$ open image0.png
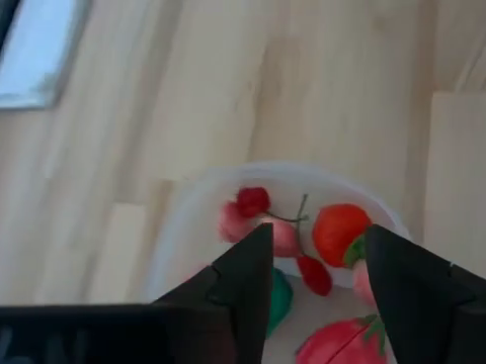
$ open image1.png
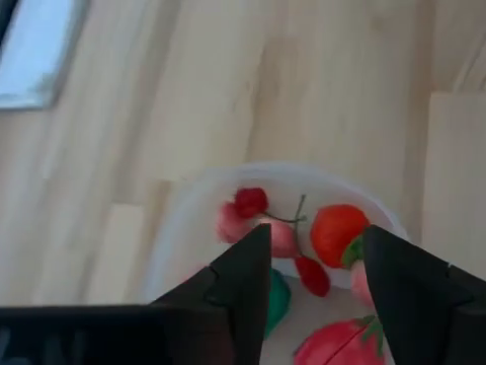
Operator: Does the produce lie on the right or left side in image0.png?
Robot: Right.
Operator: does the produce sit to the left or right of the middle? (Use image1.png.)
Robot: Right.
